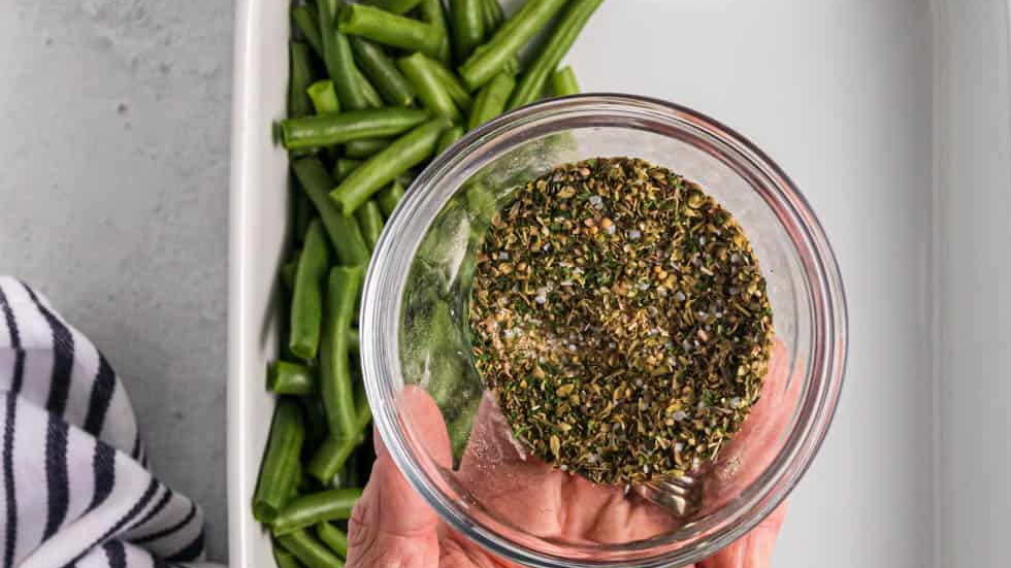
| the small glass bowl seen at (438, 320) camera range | 58.0 cm |
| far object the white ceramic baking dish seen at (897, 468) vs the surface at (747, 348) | The white ceramic baking dish seen at (897, 468) |
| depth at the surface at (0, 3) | 69.8 cm |
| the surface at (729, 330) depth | 57.2 cm |
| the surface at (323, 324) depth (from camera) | 63.7 cm |
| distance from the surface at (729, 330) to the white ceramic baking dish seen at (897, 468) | 11.5 cm |
